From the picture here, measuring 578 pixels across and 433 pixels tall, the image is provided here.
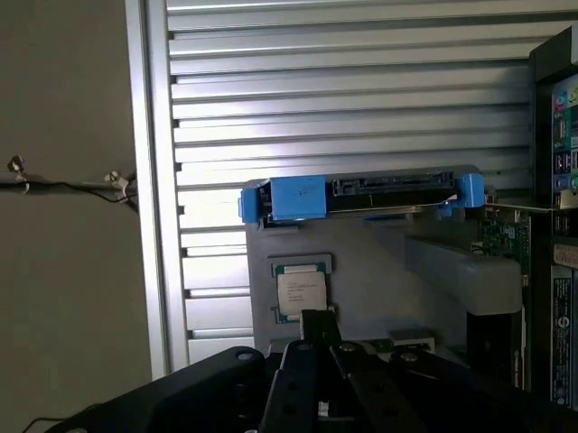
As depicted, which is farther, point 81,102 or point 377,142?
point 81,102

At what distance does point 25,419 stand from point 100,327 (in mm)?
424

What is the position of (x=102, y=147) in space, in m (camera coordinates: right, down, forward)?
(-0.605, -0.238, 1.147)

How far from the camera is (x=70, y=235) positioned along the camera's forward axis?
1.167 meters

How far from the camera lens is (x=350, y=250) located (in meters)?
0.320

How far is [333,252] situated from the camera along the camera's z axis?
0.320 metres

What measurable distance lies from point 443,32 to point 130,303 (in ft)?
3.850

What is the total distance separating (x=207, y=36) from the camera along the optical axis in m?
0.320

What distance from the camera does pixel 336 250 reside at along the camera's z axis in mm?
320

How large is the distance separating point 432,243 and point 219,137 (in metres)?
0.204

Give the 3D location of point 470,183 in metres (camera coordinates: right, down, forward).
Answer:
(0.084, -0.017, 0.163)

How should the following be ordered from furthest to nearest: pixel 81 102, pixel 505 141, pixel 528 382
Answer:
pixel 81 102 > pixel 505 141 > pixel 528 382

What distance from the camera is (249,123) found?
32.3 cm

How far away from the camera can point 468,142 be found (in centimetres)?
32.4

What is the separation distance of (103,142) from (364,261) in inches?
43.39

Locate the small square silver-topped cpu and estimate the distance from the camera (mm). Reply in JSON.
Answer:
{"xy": [300, 293], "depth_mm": 308}

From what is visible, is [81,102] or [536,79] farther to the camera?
[81,102]

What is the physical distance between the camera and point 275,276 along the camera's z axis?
1.024 ft
